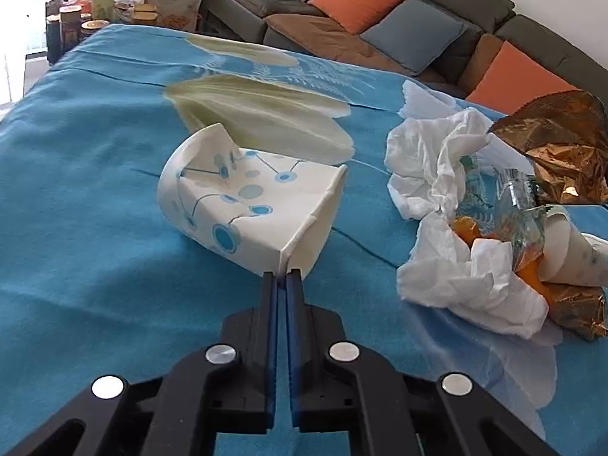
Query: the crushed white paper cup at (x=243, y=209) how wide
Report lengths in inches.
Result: Something like 3 inches.
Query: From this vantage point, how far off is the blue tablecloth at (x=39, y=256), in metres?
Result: That's 0.14 metres.
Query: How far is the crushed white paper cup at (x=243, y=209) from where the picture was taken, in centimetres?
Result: The depth is 14 centimetres.
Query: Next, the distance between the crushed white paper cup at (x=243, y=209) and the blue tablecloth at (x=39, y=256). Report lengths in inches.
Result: It's about 4 inches.
